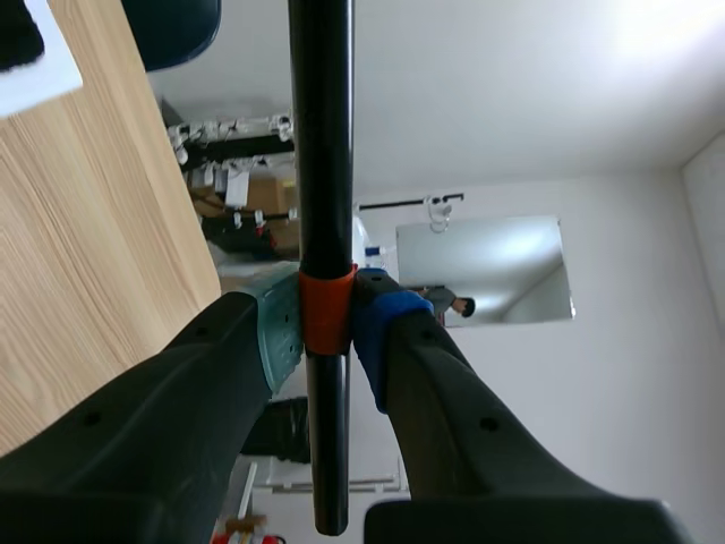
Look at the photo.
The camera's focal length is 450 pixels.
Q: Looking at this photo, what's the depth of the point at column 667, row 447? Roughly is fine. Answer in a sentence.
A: From the viewpoint of this photo, the point at column 667, row 447 is 7 ft away.
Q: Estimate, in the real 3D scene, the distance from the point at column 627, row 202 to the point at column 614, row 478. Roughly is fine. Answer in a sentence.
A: The segment joining the point at column 627, row 202 and the point at column 614, row 478 has a length of 5 ft.
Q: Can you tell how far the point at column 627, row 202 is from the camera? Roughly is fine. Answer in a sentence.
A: Measured from the camera, the point at column 627, row 202 is 8 ft away.
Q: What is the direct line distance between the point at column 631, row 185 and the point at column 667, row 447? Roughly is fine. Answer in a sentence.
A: As the crow flies, the point at column 631, row 185 to the point at column 667, row 447 is 5 ft.
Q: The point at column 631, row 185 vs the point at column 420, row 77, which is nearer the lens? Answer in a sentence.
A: Of the point at column 631, row 185 and the point at column 420, row 77, the one in front from the camera's view is the point at column 420, row 77.
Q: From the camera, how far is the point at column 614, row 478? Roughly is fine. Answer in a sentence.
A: The distance between the lens and the point at column 614, row 478 is 7 ft.
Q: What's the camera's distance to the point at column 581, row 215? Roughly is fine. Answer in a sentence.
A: Measured from the camera, the point at column 581, row 215 is 8 ft away.
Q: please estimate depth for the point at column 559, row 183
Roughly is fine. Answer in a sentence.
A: Seen from the camera, the point at column 559, row 183 lies at a depth of 8 ft.
